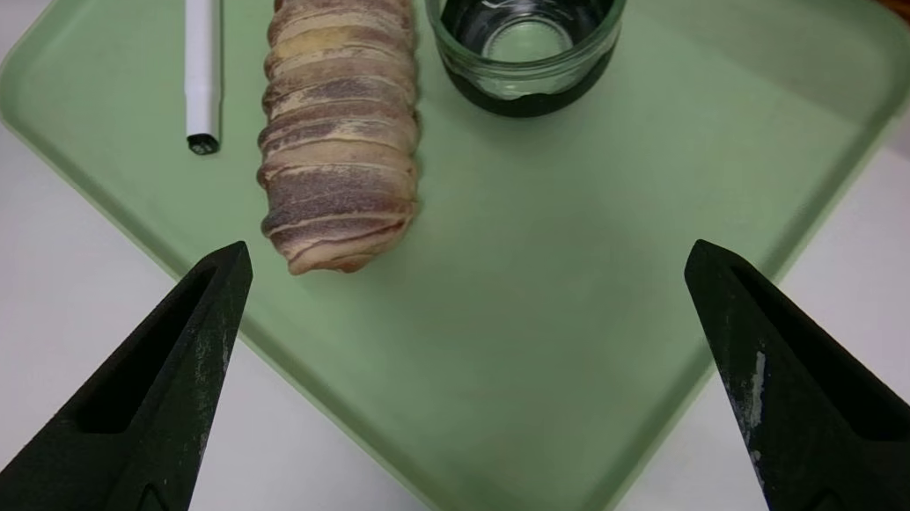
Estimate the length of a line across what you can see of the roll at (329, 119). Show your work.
True size ≈ 6.4 cm
Opposite edges: (267, 119), (418, 119)
Size in the image = 418 − 267 = 151 px
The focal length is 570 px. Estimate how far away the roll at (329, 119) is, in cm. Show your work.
Distance from the camera = focal length × true size ÷ size in the image = 570 × 6.4 ÷ 151 = 24.2 cm
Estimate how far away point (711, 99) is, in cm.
24.5
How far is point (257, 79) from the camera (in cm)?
29.3
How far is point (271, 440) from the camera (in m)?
0.25
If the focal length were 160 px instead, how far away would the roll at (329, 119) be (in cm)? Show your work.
Distance from the camera = focal length × true size ÷ size in the image = 160 × 6.4 ÷ 151 = 6.8 cm
